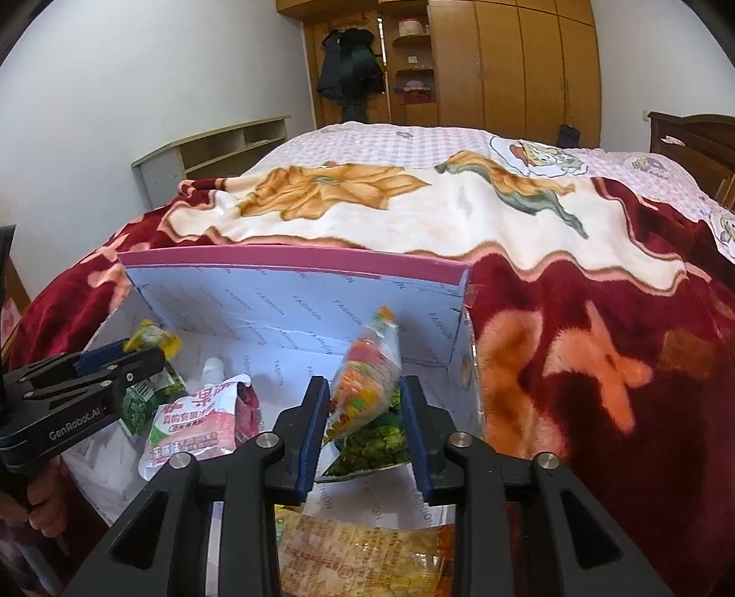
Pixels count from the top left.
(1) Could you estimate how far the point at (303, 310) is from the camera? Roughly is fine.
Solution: Roughly 18 centimeters.
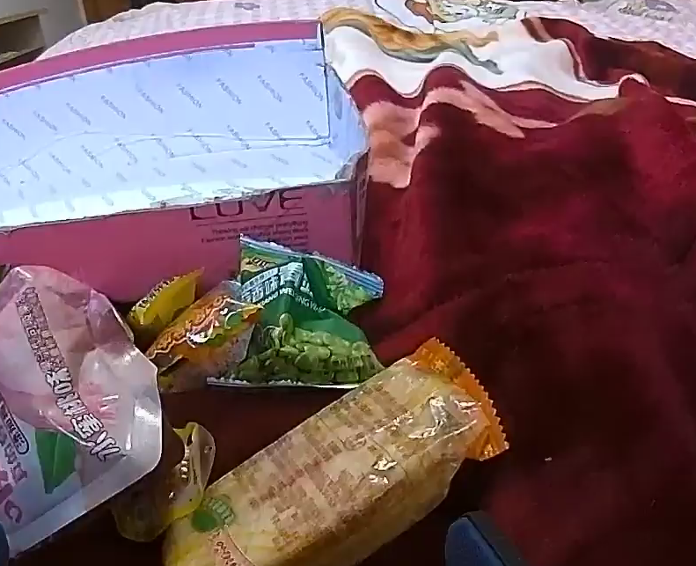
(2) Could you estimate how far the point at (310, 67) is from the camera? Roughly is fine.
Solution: Roughly 32 centimeters.
